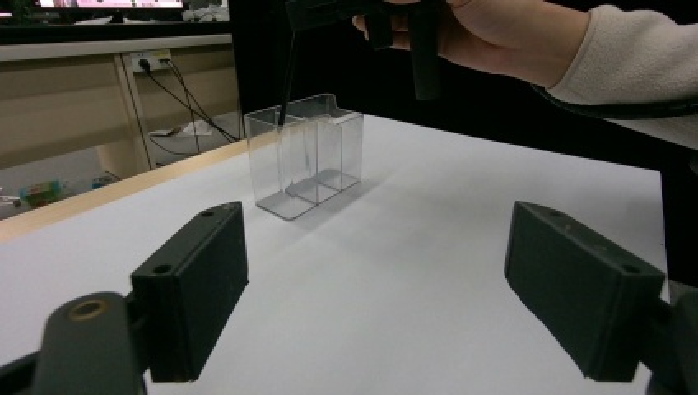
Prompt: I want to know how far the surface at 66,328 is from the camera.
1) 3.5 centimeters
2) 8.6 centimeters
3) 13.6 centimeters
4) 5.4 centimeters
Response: 4

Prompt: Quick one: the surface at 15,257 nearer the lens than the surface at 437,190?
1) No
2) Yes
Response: 2

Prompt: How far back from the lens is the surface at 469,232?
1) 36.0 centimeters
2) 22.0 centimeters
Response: 1

